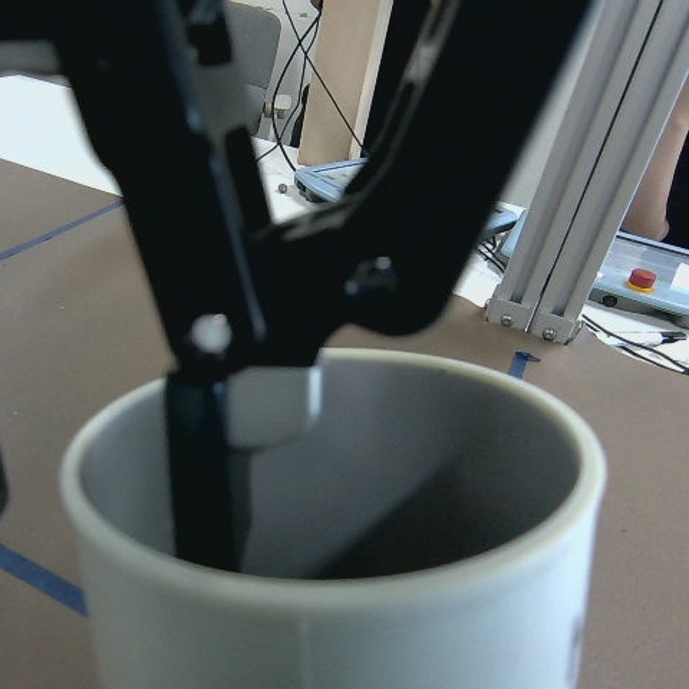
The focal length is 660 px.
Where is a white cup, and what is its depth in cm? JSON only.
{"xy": [441, 472], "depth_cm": 14.8}
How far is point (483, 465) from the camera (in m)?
0.14
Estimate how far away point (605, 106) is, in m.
0.44
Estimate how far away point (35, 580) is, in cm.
28.8
